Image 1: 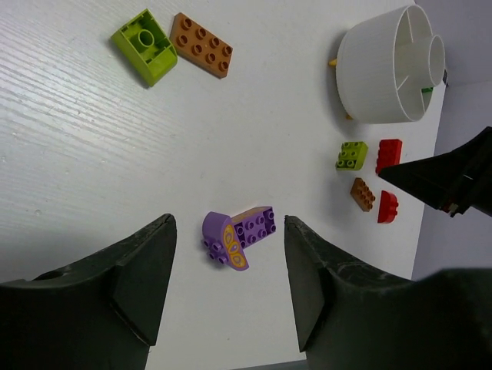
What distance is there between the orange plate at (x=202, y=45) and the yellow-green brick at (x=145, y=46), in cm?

6.4

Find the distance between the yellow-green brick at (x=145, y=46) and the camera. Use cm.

23.4

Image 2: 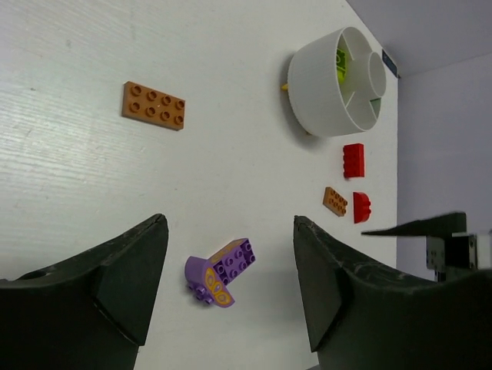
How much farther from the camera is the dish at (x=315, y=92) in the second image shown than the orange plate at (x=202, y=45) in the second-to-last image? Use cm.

12.7

